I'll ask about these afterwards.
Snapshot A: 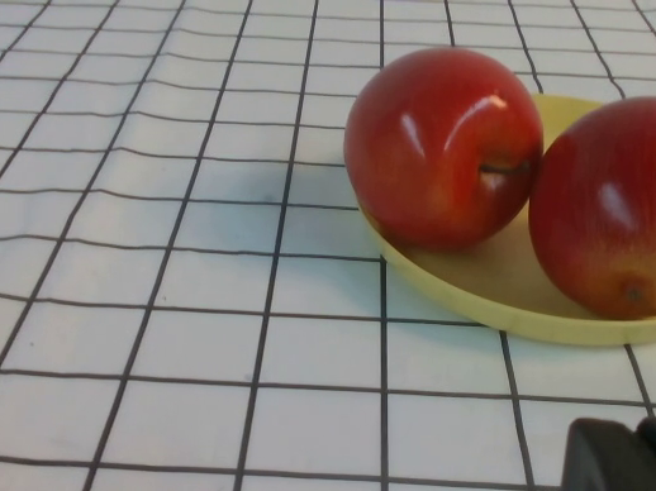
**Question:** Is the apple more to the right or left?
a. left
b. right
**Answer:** b. right

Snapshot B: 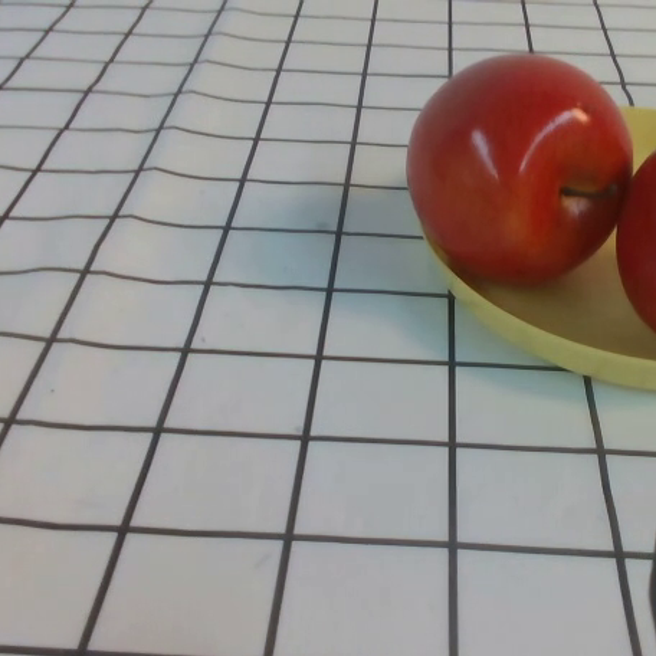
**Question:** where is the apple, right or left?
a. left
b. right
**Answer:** b. right

